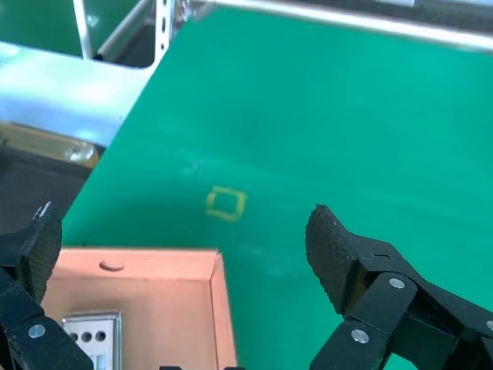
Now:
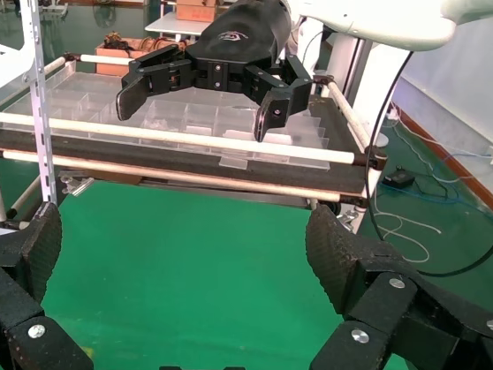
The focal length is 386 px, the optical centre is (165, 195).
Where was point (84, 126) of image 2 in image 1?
out of view
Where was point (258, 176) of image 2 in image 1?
[429, 14]
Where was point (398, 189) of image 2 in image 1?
out of view
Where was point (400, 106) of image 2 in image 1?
out of view
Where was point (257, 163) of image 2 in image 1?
out of view
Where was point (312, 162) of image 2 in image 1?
out of view
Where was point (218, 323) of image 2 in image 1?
[403, 182]
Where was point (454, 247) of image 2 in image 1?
out of view
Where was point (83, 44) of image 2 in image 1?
out of view
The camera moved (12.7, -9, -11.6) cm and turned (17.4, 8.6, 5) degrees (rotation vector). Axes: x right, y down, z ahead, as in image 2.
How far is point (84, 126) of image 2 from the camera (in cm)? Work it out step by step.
Same point in image 1: out of view, so can't triangulate
Depth: about 107.8 cm
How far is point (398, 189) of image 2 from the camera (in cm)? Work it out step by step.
Same point in image 1: out of view, so can't triangulate
Depth: about 231.7 cm
